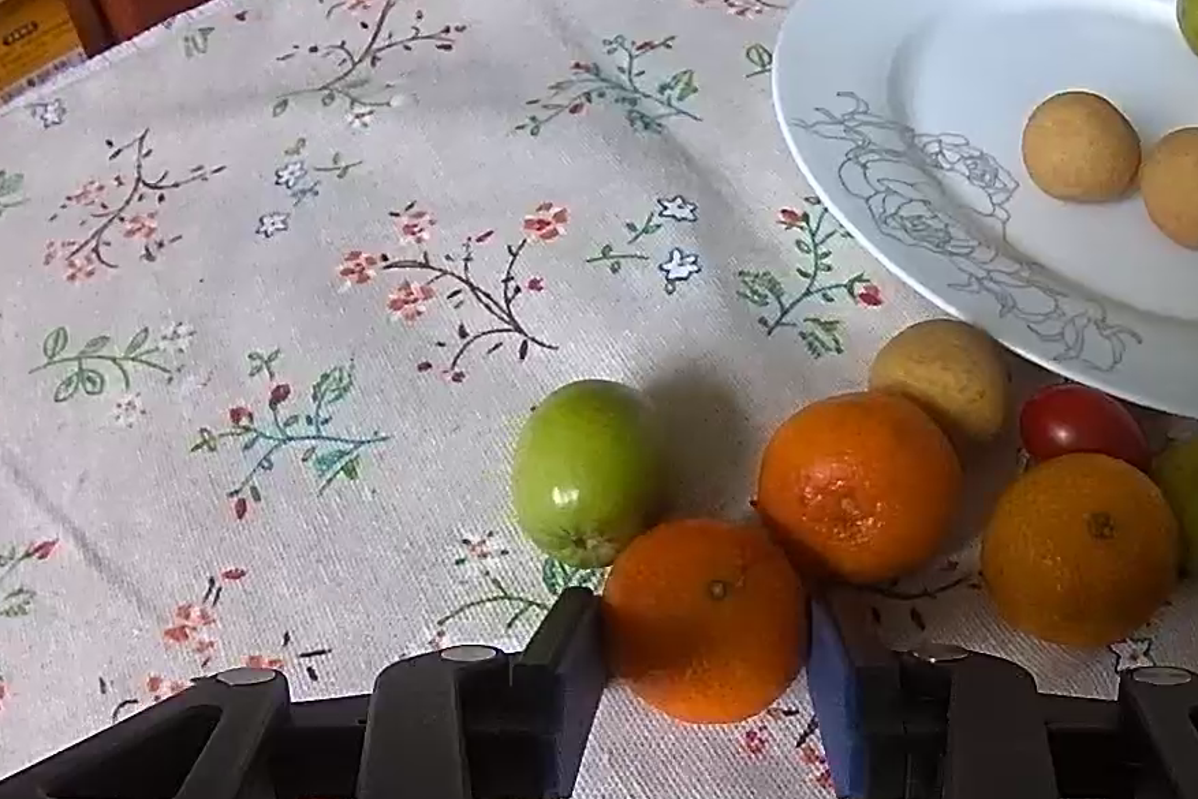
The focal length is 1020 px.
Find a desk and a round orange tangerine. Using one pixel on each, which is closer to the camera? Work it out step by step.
Desk: at (165, 269), depth ≈ 23.1 cm
Round orange tangerine: at (705, 618), depth ≈ 14.1 cm
Depths: 14.1 < 23.1
Answer: round orange tangerine
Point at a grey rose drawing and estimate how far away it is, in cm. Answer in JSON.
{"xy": [1122, 310], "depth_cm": 21.0}
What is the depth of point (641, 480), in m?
0.170
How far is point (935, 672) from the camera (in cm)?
10.4
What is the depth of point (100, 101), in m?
0.269
